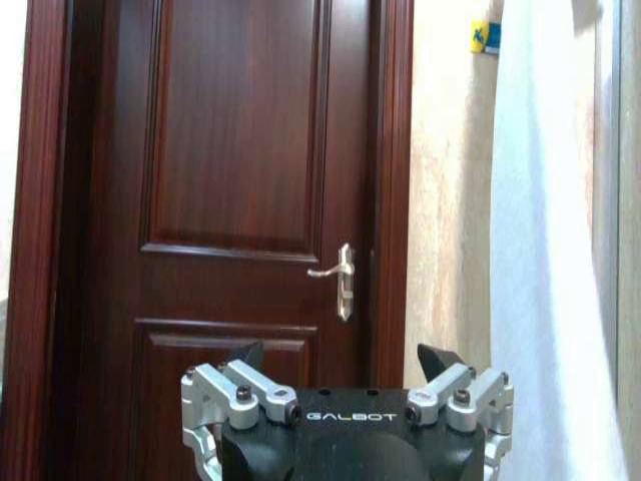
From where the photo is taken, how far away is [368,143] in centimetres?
85.6

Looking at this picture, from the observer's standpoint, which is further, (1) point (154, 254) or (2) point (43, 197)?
(1) point (154, 254)

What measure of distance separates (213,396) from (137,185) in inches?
30.90

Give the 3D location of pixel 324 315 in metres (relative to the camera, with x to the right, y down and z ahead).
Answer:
(-0.006, 0.135, 0.842)

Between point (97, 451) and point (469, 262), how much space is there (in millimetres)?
953

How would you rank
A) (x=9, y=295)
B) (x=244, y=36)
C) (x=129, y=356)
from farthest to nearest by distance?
(x=244, y=36) → (x=129, y=356) → (x=9, y=295)

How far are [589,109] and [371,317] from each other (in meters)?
0.71

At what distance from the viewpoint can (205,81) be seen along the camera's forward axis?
826 mm

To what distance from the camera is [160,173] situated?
804 millimetres

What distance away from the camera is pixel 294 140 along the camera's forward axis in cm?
85.1

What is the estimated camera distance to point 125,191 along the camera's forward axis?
0.79m

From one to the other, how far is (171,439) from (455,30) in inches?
40.74

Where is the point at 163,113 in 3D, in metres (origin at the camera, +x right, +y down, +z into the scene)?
(-0.407, -0.248, 0.809)

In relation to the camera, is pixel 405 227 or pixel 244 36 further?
pixel 244 36

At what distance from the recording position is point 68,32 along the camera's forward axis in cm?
69.8

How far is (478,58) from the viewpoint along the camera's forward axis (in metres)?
0.82

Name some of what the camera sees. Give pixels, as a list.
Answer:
- towel (546,251)

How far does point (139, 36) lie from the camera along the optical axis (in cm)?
80.5
